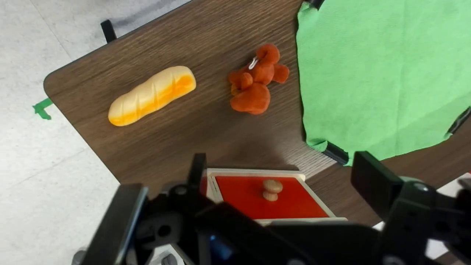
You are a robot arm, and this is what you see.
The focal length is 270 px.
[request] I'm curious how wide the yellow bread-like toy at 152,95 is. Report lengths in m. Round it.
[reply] About 0.03 m
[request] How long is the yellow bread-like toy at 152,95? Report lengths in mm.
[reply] About 101 mm
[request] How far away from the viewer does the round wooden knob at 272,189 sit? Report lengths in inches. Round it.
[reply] About 12 in
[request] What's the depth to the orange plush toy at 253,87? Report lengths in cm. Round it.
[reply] About 30 cm
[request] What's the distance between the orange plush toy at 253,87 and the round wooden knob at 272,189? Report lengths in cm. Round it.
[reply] About 12 cm
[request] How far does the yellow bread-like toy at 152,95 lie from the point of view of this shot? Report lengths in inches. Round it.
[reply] About 11 in
